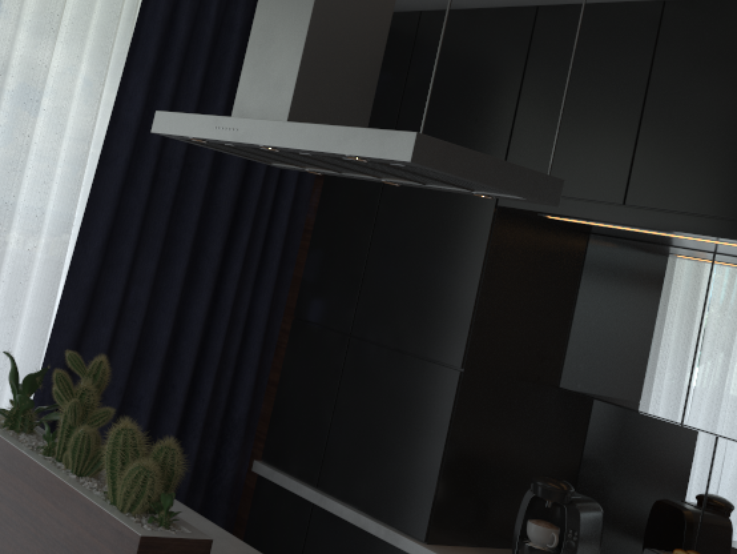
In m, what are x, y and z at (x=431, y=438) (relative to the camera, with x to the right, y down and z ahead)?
(0.20, 0.52, 3.97)

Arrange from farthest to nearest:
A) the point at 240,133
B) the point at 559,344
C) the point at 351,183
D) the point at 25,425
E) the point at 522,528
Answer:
1. the point at 351,183
2. the point at 559,344
3. the point at 522,528
4. the point at 25,425
5. the point at 240,133

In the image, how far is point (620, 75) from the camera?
361cm

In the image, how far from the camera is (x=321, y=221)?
4581 mm

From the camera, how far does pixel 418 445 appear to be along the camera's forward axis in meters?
4.01

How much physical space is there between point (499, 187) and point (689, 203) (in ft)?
3.58

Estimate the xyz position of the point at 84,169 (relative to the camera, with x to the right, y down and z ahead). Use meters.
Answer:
(-0.99, -0.37, 4.02)

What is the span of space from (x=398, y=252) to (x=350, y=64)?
1.40m

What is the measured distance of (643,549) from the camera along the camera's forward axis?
162 inches

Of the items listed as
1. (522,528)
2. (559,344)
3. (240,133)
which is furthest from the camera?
(559,344)

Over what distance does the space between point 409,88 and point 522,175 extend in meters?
1.88

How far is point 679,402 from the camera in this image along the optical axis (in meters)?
3.87

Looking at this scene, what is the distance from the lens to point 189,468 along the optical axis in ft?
14.6

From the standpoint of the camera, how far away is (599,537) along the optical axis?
3.94m

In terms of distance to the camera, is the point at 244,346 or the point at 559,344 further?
the point at 244,346

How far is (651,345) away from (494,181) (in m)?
1.70

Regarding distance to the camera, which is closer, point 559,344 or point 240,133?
point 240,133

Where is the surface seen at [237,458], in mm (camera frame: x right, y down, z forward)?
(-507, 692, 4605)

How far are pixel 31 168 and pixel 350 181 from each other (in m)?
1.21

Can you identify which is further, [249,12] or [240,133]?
[249,12]

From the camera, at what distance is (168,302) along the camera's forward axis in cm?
430

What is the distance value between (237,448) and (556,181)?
238 cm

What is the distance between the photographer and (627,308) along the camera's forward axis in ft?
13.3
